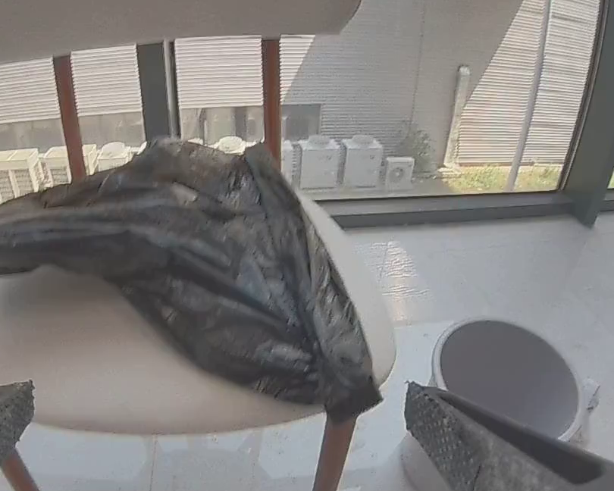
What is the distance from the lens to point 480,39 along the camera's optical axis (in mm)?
1020

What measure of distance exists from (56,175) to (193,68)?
1.715 feet

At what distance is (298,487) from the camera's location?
1.942 feet

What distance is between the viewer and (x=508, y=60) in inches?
42.42

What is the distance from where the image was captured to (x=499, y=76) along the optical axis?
1099mm

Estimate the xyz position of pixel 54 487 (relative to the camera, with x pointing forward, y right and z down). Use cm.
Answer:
(49.9, -37.8, 40.7)

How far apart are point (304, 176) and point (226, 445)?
29.28 inches

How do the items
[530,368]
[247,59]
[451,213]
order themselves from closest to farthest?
[530,368] < [247,59] < [451,213]

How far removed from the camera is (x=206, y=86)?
908mm

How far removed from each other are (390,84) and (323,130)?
22.5cm

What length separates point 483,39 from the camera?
3.350 ft

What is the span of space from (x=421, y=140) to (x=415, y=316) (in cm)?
52.6

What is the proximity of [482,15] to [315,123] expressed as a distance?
0.572 metres

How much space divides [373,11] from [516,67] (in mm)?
508

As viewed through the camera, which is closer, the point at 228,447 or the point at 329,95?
the point at 228,447

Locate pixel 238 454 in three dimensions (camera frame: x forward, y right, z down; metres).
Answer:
(0.625, -0.101, 0.354)

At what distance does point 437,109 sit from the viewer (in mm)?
1111

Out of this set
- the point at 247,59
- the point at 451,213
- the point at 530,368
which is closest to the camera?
the point at 530,368

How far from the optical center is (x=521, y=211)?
1328 mm

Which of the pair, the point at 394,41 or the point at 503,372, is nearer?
the point at 503,372

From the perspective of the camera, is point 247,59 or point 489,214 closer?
point 247,59

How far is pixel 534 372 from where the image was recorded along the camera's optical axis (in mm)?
590

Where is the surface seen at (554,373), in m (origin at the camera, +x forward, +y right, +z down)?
(0.559, 0.375, 0.194)
